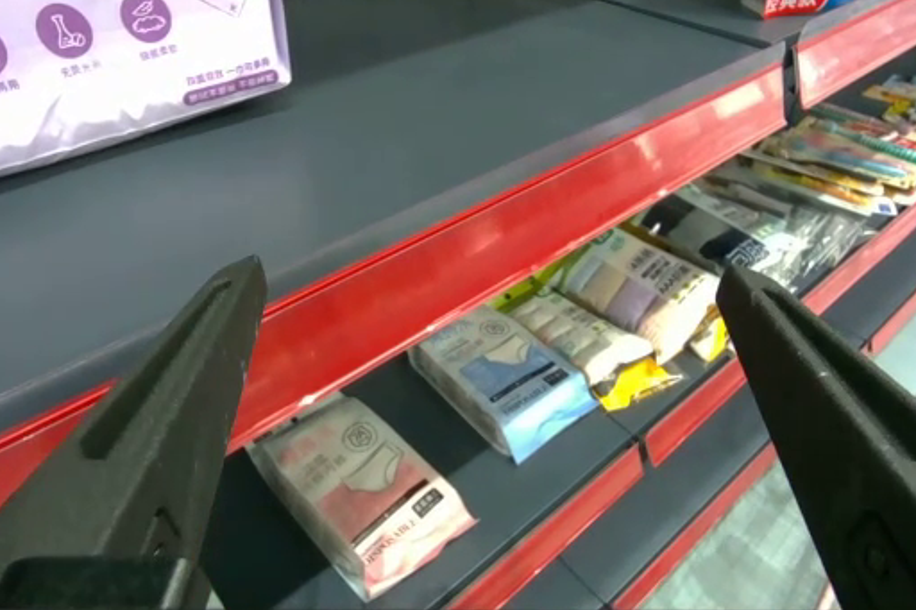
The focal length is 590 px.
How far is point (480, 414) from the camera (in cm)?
64.0
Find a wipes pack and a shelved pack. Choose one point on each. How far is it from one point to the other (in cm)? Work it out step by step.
Wipes pack: at (507, 380), depth ≈ 65.4 cm
Shelved pack: at (374, 505), depth ≈ 55.1 cm
Difference across the image ≈ 17.1 cm
Depth difference = 65.4 − 55.1 = 10.3 cm
Distance = √(difference across the image² + depth difference²) = √(17.1² + 10.3²) = 20.0 cm
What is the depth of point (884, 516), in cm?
7.9
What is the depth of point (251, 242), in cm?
22.2
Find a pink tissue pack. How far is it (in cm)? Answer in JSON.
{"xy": [42, 67], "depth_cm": 23.5}
